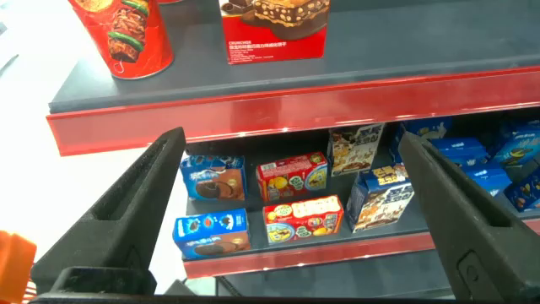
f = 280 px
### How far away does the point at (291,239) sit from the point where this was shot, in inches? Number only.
22.7

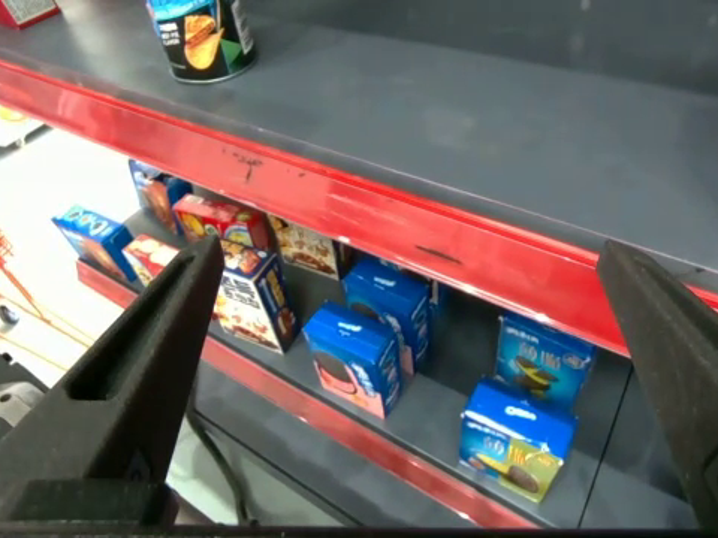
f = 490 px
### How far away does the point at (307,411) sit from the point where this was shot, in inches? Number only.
26.6

